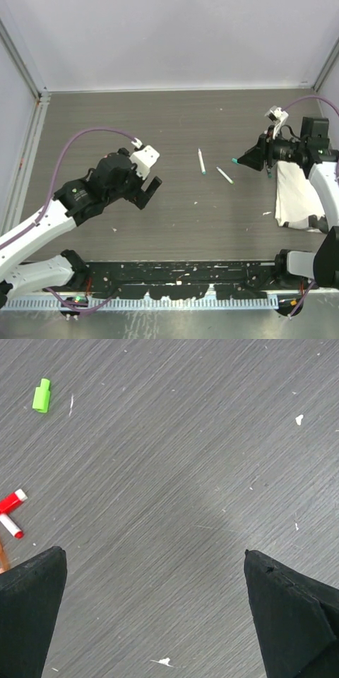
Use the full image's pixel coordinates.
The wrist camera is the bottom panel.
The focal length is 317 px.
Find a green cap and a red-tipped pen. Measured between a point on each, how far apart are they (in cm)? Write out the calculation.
Green cap: at (42, 394), depth ~ 34.2 cm
Red-tipped pen: at (8, 523), depth ~ 34.4 cm
Offset across the image ~ 14.5 cm
Depth offset = 34.4 - 34.2 = 0.2 cm
Total distance = sqrt(offset across the image**2 + depth offset**2) = sqrt(14.5**2 + 0.2**2) = 14.5 cm
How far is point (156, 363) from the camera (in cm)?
33.5
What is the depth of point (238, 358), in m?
0.32
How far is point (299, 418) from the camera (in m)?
0.31
